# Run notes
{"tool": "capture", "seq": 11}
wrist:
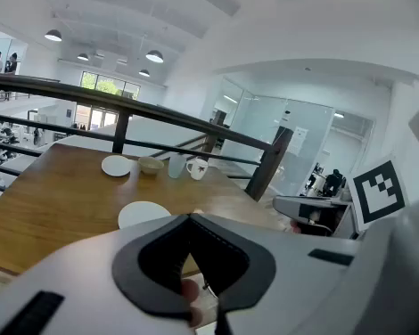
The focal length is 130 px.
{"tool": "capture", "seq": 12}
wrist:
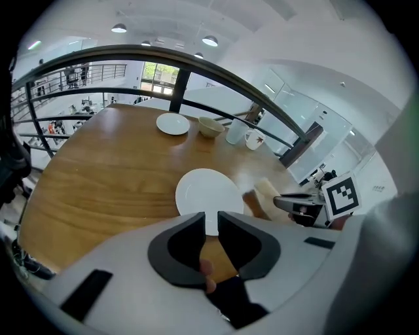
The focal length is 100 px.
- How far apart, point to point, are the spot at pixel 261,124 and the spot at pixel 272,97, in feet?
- 3.8 ft
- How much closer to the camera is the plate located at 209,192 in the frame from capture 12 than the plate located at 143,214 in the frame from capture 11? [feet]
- 0.5 ft
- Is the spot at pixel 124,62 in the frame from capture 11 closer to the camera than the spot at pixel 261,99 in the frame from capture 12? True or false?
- false
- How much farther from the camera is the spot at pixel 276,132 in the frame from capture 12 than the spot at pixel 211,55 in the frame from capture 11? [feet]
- 2.0 ft
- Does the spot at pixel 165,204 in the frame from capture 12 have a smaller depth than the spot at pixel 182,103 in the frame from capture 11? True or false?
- true
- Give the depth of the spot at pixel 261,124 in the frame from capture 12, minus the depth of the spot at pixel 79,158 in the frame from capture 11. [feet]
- 10.7 ft
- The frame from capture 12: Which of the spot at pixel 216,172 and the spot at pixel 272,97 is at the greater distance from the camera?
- the spot at pixel 272,97
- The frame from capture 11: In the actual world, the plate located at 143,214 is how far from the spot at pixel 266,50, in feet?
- 8.0 ft
